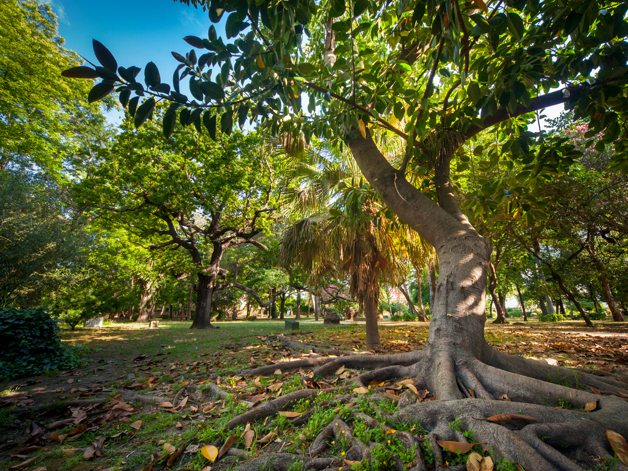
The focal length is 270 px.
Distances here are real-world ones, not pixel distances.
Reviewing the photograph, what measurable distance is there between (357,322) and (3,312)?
60.1 ft

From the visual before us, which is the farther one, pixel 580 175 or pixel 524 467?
pixel 580 175

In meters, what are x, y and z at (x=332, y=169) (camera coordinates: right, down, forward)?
(0.53, -1.78, 7.29)

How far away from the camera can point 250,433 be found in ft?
7.09

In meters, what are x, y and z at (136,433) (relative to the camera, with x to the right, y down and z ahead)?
(-1.61, 1.81, 2.54)

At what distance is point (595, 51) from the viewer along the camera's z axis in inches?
89.7

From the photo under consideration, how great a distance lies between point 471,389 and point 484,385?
0.55 ft

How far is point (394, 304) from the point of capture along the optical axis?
5063cm

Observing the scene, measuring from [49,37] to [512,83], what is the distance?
1868 centimetres

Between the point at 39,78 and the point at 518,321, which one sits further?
the point at 518,321

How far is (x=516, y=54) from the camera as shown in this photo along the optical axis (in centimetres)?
204

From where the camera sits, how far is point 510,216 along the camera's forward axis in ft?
24.4

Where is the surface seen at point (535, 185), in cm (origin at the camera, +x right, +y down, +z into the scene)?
(273, -61, 324)

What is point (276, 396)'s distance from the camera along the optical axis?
3.07 m

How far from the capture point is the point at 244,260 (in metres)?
29.1

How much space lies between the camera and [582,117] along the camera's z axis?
104 inches

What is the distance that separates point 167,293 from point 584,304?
48610mm

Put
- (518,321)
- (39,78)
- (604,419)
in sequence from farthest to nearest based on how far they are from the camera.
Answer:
(518,321) > (39,78) > (604,419)

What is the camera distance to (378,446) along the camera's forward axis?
1729 mm

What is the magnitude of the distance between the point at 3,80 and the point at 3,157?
3.44 metres

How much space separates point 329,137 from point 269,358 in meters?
4.07

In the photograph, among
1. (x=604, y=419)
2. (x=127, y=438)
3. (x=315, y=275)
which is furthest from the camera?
(x=315, y=275)

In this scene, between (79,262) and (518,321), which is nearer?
(79,262)
